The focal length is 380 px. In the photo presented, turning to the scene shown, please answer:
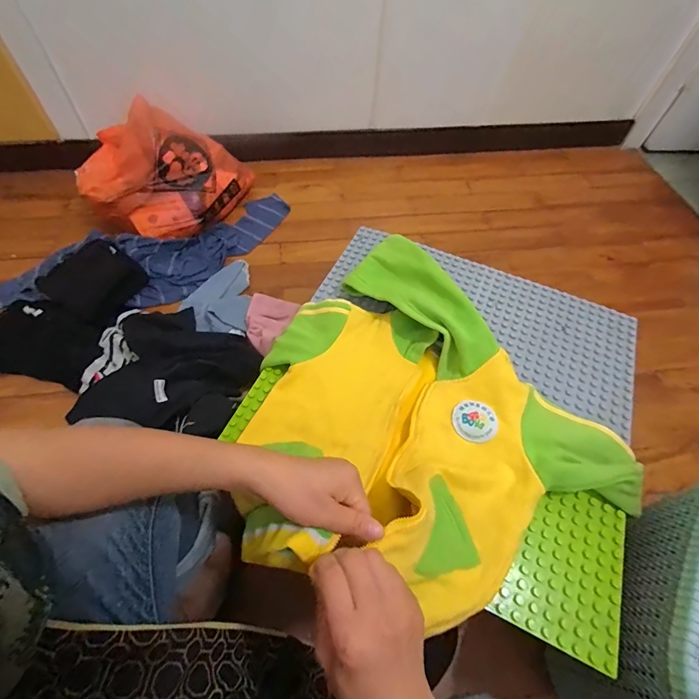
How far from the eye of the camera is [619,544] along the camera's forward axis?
0.47m

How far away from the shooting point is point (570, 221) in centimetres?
124.0

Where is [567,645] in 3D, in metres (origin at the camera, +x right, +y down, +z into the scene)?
(0.226, 0.307, 0.416)

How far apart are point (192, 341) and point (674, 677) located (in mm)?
861

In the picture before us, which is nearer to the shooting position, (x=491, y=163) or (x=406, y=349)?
(x=406, y=349)

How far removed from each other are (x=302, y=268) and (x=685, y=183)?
59.64 inches

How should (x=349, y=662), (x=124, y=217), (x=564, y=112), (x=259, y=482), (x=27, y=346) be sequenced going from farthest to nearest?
(x=564, y=112) > (x=124, y=217) > (x=27, y=346) > (x=259, y=482) > (x=349, y=662)

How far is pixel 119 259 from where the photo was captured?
977mm

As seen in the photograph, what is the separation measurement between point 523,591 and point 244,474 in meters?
0.35

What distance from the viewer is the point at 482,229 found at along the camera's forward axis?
117.8 centimetres

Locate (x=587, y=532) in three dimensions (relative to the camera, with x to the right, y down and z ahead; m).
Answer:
(0.283, 0.218, 0.474)

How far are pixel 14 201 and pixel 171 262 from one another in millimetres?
605

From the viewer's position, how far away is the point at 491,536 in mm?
444

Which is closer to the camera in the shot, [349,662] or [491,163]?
[349,662]

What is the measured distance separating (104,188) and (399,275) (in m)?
0.85

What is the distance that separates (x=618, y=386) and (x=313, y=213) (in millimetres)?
919

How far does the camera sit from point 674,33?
117.5 cm

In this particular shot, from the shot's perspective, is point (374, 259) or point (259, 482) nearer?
point (259, 482)

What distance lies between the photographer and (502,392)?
52.3 centimetres

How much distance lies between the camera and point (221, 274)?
40.05 inches

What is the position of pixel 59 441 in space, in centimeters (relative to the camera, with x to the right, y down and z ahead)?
(-22.3, 7.0, 28.6)

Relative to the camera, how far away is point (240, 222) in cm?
111.5

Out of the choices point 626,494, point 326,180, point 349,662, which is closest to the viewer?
point 349,662
